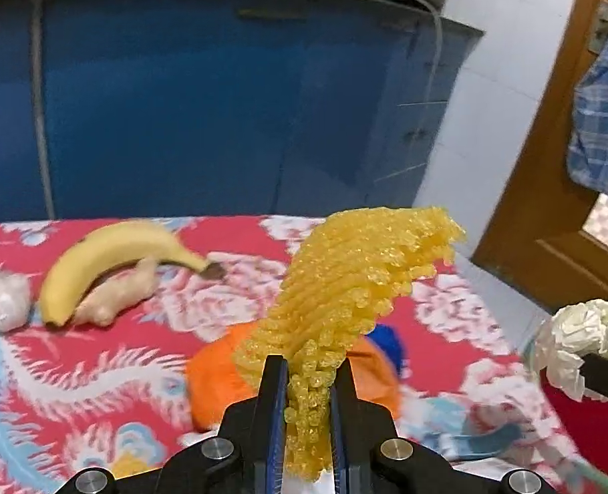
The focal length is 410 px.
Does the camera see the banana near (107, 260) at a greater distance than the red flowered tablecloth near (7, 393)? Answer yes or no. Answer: yes
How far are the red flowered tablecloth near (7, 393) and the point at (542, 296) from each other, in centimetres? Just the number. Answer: 152.0
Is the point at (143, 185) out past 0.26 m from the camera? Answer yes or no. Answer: yes
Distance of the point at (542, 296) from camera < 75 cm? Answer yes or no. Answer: no
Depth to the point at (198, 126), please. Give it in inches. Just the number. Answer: 24.6
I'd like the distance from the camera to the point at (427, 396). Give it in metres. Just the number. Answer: 0.294
